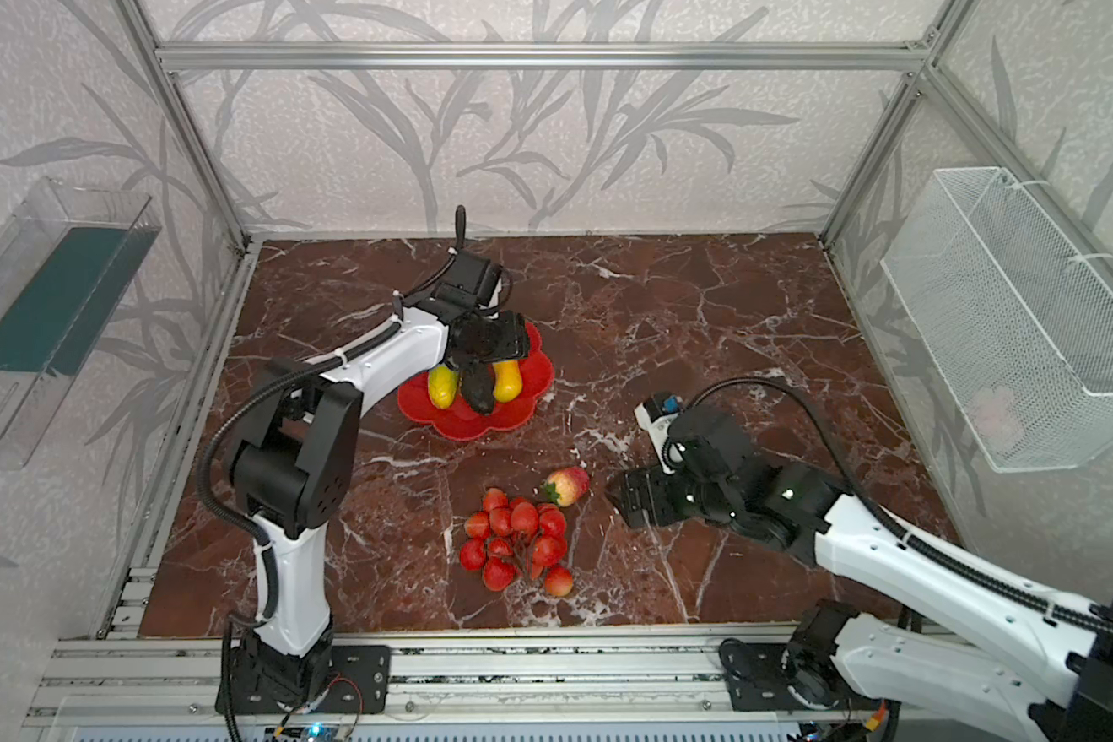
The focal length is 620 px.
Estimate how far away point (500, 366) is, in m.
1.00
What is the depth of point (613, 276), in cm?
117.5
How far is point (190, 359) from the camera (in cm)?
110.3
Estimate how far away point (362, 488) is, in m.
0.92
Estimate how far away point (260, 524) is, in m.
0.55
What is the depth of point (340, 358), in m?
0.56
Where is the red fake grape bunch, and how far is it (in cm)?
(510, 538), 83.4 cm
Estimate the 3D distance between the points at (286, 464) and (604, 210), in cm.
86.7
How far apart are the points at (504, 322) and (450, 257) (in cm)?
14.3
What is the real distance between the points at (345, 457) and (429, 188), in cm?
76.2
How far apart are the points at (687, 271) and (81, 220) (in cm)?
98.2
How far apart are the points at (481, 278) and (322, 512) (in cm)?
34.7
